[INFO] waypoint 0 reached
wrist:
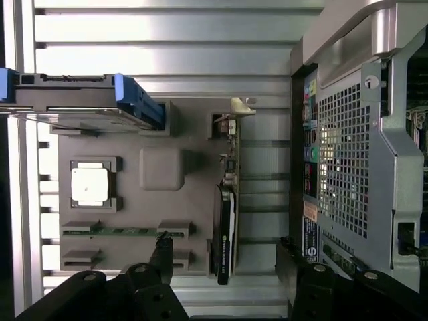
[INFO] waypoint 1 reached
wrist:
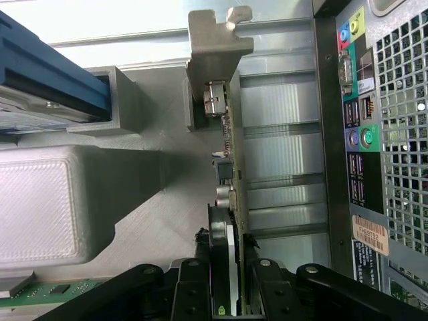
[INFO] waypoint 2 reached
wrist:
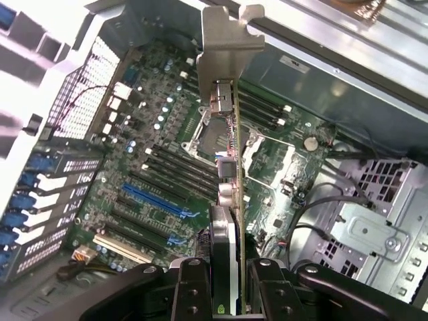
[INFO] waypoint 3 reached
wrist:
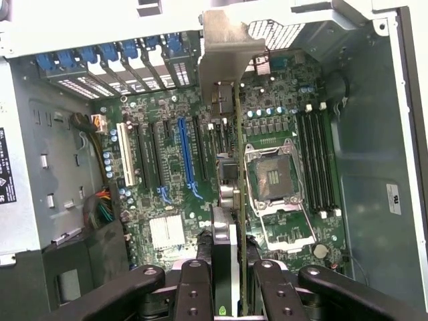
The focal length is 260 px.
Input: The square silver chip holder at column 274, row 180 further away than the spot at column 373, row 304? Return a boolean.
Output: true
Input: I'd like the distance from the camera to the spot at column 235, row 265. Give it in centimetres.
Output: 13.0 centimetres from the camera.
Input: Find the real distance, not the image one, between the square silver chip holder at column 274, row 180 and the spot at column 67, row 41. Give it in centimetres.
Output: roughly 28.5 centimetres
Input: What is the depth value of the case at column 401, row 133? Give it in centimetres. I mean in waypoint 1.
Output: It's 13.1 centimetres away.
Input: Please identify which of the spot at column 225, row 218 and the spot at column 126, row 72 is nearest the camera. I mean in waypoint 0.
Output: The spot at column 225, row 218 is closest.
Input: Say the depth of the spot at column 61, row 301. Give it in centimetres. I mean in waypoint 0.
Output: About 8.1 centimetres.
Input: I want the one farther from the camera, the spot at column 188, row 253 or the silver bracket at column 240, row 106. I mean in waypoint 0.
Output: The spot at column 188, row 253, it's more distant.
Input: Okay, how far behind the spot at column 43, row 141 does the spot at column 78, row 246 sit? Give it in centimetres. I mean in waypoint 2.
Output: That's about 13.9 centimetres.
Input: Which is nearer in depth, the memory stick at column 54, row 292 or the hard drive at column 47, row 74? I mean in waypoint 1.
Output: The nearer one is the hard drive.
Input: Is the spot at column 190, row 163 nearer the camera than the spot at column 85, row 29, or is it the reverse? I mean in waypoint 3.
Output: The nearer one is the spot at column 85, row 29.
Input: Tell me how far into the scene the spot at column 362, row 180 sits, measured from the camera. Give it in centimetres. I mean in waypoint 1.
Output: The depth is 17.0 centimetres.
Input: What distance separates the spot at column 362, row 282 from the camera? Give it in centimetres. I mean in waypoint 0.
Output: Roughly 9.3 centimetres from the viewpoint.
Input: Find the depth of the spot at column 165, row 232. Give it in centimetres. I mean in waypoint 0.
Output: Maybe 29.5 centimetres.
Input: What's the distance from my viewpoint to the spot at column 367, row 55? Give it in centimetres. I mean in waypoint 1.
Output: Roughly 15.2 centimetres from the viewpoint.
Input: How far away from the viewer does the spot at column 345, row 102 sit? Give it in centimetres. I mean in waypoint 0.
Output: The camera is 21.0 centimetres from the spot at column 345, row 102.
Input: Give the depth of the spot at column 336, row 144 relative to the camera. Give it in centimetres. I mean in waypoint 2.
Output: Maybe 38.8 centimetres.
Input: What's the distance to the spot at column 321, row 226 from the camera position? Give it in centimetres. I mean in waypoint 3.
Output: Its depth is about 37.2 centimetres.
